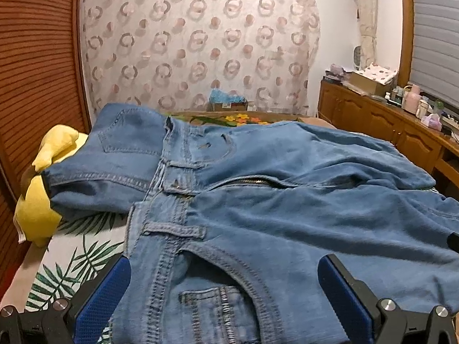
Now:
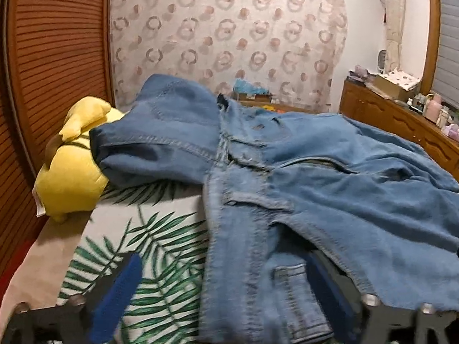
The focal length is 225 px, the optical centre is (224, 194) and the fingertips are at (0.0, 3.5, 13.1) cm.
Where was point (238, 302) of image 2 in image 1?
[139, 322]
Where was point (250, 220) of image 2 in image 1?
[160, 248]
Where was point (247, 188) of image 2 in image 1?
[164, 217]
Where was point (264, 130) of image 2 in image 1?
[209, 149]
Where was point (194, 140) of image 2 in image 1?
[129, 172]
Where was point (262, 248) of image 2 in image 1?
[167, 275]
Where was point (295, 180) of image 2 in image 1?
[221, 202]
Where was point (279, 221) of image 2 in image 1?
[185, 249]
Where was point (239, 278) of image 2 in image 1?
[143, 301]
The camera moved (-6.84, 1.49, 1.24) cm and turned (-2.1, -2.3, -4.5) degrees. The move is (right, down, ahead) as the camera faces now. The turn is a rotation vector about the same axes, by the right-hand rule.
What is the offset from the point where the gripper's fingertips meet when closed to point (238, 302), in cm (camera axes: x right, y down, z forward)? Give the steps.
Same point in image 1: (139, 322)
Lens distortion: too large to triangulate
Depth by eye ~ 12.8 cm
Right of the camera ~ 0.9 cm
Down from the camera ~ 6.7 cm
Offset = (right, down, depth) - fingertips = (0.9, 6.7, 12.8) - (0.0, 3.5, 13.1) = (0.9, 3.2, -0.3) cm
Between the fingers? no
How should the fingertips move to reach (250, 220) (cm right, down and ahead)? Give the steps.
Same point in image 1: (160, 248)
Lens distortion: small
Corrected for the turn = (160, 248) rotated by (2.1, 2.3, 4.5) degrees = (166, 234)
Disparity in x = 166 - 250 = -84 px
Pixels from centre = 166 - 224 = -58 px
Depth = (focal length * move right - pixels from centre * move ahead) / disparity = (225 * (-6.84) - (-58) * 1.24) / (-84) = (-1539 - (-71.92)) / (-84) = -1467.08 / (-84) = 17.5 cm
Right of the camera = (x - centre x) * depth / focal length = (250 - 224) * 17.5 / 225 = 2.0 cm
Down from the camera = (y - centre y) * depth / focal length = (220 - 194) * 17.5 / 225 = 2.0 cm
Offset = (right, down, depth) - fingertips = (2.0, 2.0, 17.5) - (0.0, 3.5, 13.1) = (2.0, -1.5, 4.4) cm
Between the fingers? no
